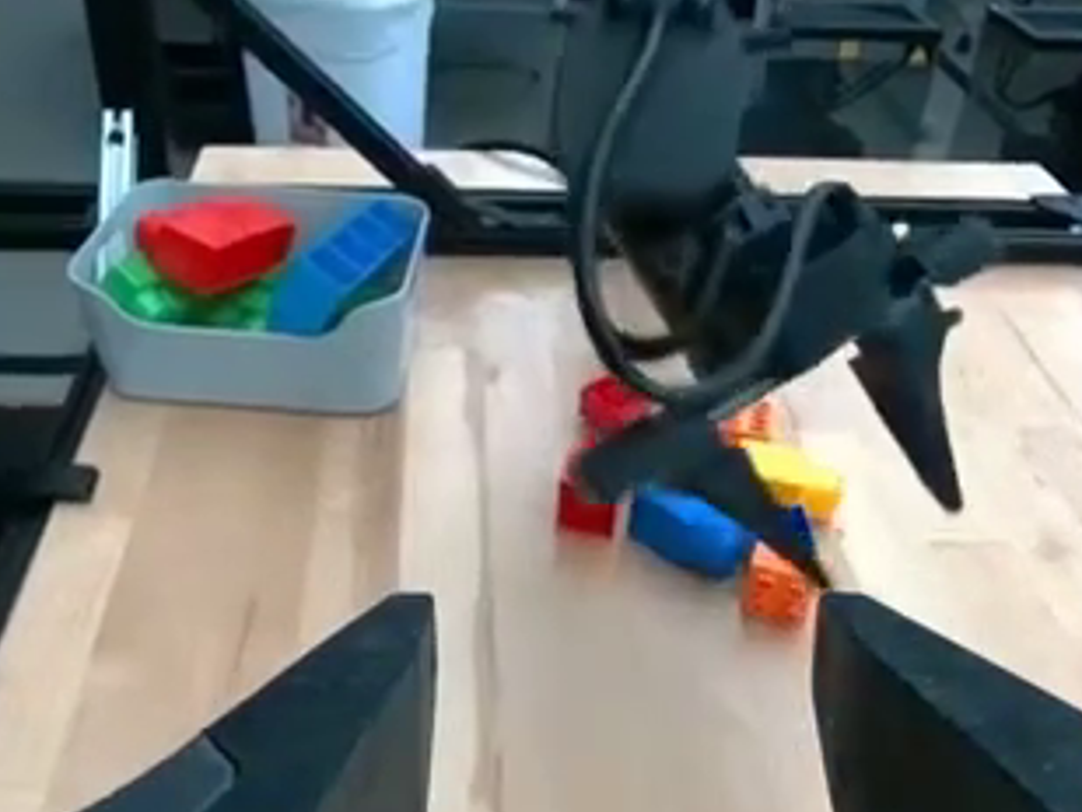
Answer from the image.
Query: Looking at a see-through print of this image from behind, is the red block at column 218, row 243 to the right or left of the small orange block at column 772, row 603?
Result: right
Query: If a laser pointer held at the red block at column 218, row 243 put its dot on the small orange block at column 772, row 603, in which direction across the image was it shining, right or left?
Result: right
